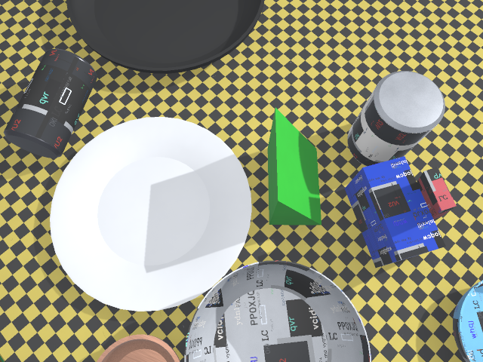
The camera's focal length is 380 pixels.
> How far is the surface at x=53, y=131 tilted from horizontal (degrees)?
58
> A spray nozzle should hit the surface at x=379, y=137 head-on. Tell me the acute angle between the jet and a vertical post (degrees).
90
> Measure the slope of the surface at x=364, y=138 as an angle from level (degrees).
90
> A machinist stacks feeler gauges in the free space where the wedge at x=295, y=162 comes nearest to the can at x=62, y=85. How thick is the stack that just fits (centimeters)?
23.7
